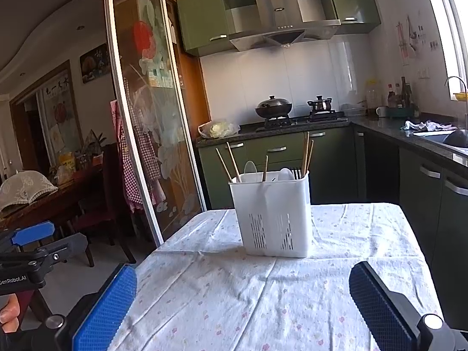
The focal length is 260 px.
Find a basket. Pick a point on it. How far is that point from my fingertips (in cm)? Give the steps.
Where the fingertips would meet: at (241, 266), depth ≈ 12.9 cm
Basket: at (273, 210), depth ≈ 47.0 cm
Forward = object depth − fingertip depth = 47.0 − 12.9 = 34.1 cm
Right of the fingertips ≈ 6.1 cm
Down from the fingertips ≈ -0.8 cm
Distance = √(forward² + right² + down²) = √(34.1² + 6.1² + (-0.8)²) = 34.7 cm
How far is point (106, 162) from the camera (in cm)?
175.7
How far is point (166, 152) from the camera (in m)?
1.68
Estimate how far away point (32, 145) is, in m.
3.43
